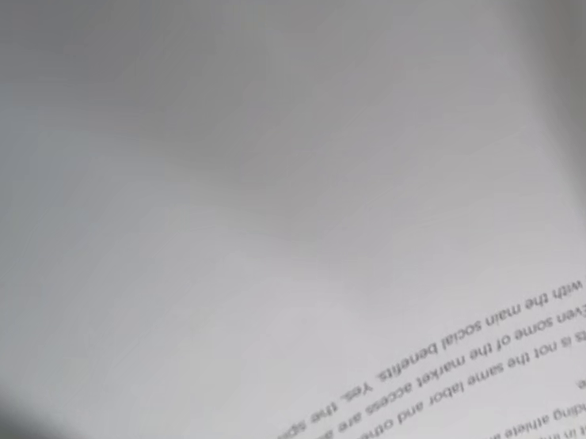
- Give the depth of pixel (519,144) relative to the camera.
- ~3.2 inches
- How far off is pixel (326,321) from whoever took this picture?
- ~3.3 inches
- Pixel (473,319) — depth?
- ~3.7 inches
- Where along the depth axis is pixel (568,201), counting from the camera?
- ~3.4 inches
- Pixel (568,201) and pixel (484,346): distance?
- ~1.2 inches
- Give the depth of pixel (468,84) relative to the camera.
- ~3.0 inches
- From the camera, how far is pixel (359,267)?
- ~3.2 inches
